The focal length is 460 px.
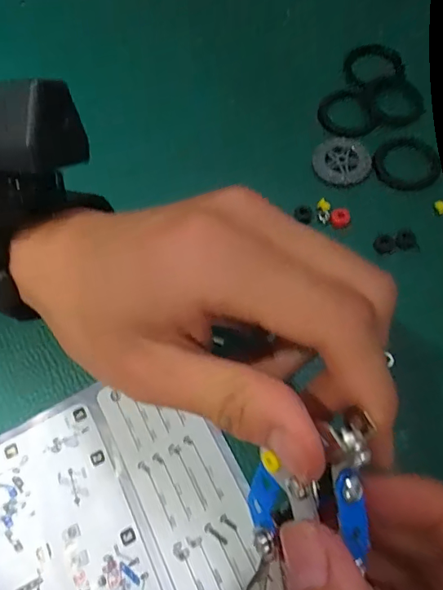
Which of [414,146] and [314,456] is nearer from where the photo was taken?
[314,456]

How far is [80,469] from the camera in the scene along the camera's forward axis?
21.1cm

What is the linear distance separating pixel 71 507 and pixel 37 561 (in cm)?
2.4

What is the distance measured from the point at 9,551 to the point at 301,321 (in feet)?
0.57

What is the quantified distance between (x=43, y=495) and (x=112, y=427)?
4.1cm

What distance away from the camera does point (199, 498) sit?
0.666 ft

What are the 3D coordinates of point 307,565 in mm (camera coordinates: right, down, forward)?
(22, 69, 116)

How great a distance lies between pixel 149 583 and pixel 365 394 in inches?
5.24

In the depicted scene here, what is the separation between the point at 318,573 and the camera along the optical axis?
114 millimetres

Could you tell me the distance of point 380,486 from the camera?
134mm

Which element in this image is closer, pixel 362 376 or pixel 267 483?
pixel 362 376

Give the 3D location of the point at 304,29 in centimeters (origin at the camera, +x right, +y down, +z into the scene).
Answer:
(11.5, -36.6, 63.0)

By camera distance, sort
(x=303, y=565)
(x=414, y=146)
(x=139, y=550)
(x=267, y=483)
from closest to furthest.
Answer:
(x=303, y=565) → (x=267, y=483) → (x=139, y=550) → (x=414, y=146)

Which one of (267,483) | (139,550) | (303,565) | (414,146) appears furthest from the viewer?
(414,146)

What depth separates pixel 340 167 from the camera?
0.27m

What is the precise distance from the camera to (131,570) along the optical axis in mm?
191

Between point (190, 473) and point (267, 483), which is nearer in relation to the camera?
point (267, 483)

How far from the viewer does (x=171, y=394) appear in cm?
13.6

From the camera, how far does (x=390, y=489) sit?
13.3 cm

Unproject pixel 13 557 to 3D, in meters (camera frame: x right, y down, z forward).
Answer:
(-0.090, 0.114, 0.198)

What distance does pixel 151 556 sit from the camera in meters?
0.19
